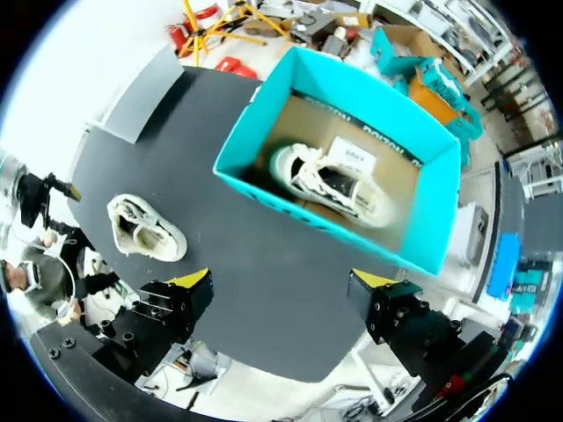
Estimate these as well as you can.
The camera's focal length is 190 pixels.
Which has the larger distance to the camera, the spot at pixel x=324, y=189 or the box at x=264, y=132? Reply in plain English. That would be the box at x=264, y=132.
Give me the difference in range between the spot at pixel x=266, y=48 and the spot at pixel x=316, y=252, the first being farther. In inches, please. Reply in plain English. That's about 32.0 inches.
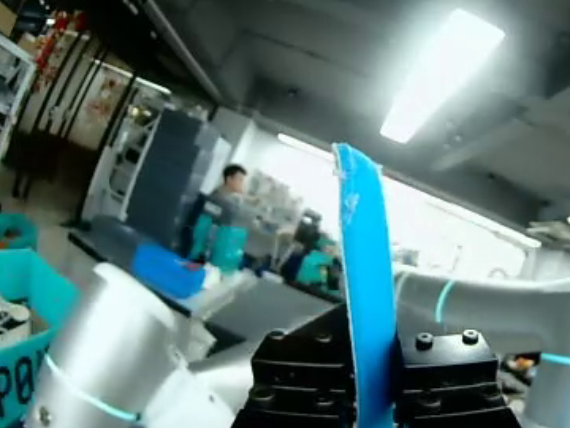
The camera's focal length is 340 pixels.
Which has the larger distance to the camera, the spot at pixel x=464, y=211 or the spot at pixel x=510, y=110? Reply in plain English. That would be the spot at pixel x=464, y=211.
Give me the difference in range between the spot at pixel x=306, y=91 and the spot at pixel x=201, y=49, the first being farther. In inches, please. Reply in plain English. That's about 33.0 inches.
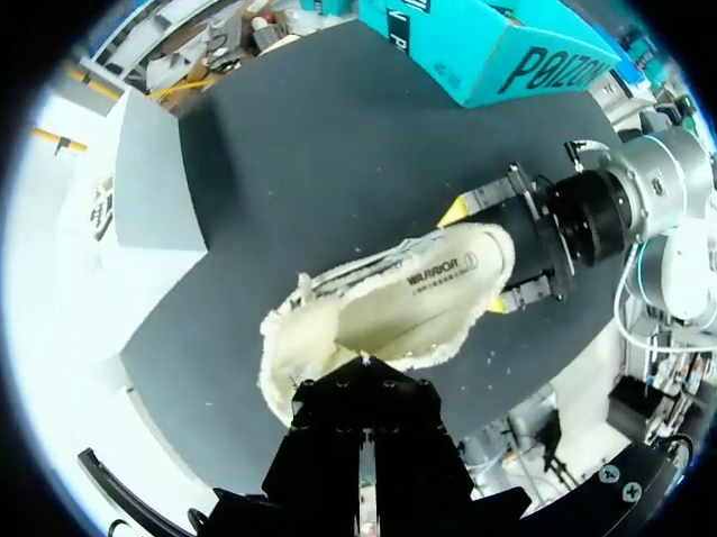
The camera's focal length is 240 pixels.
Give me the difference in range between the spot at pixel x=255, y=279 and the spot at pixel x=462, y=208, the first being farther. In inches, please. Reply in plain English. That's about 1.9 inches.
